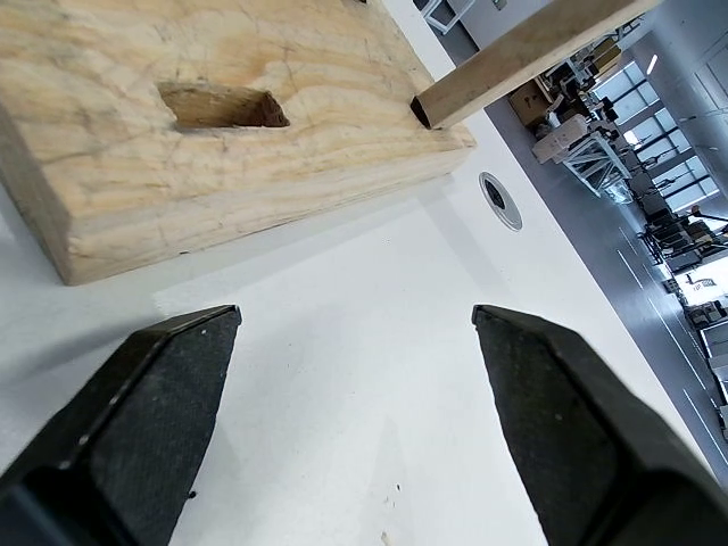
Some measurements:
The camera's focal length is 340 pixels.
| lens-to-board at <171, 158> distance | 0.080 metres. |
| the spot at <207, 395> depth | 0.082 metres. |
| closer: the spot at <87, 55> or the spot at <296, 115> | The spot at <87, 55>. |
